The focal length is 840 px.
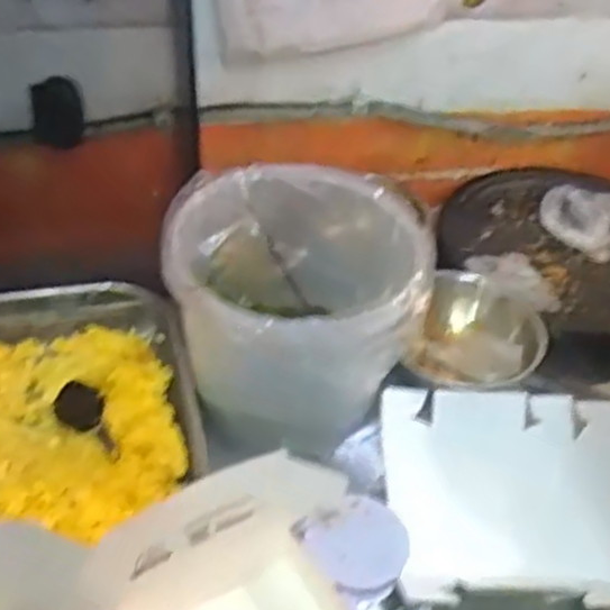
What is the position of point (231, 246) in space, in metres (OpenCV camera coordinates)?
(-0.083, -0.066, 0.971)

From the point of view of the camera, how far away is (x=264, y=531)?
2.593ft

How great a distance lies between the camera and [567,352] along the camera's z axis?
3.528ft

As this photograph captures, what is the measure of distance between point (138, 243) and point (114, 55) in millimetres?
245

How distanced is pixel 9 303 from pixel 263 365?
35.4 cm

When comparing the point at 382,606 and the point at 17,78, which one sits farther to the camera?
the point at 17,78

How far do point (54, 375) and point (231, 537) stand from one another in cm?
34.1

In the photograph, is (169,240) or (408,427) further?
(408,427)

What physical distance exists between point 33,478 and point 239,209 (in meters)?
0.356

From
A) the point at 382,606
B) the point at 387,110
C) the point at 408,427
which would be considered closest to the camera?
the point at 382,606

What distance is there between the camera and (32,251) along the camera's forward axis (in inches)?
44.32

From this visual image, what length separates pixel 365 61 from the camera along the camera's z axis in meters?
1.131

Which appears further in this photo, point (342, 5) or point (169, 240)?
point (342, 5)

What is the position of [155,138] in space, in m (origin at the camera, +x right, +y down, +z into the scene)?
(-0.197, -0.218, 1.137)

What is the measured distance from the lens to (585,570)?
86.9 centimetres

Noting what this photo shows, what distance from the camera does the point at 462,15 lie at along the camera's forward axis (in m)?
1.117

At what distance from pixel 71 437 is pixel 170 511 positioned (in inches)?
9.33

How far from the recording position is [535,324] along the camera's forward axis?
98.5 cm

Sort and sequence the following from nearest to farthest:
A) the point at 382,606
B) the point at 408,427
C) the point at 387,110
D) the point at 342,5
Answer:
the point at 382,606 < the point at 408,427 < the point at 342,5 < the point at 387,110

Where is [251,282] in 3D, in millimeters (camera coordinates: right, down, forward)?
(-64, -26, 1016)

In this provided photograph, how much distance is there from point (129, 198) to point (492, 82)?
52.8cm

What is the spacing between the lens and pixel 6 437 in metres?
0.913

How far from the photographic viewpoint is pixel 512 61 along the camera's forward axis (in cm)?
118.3
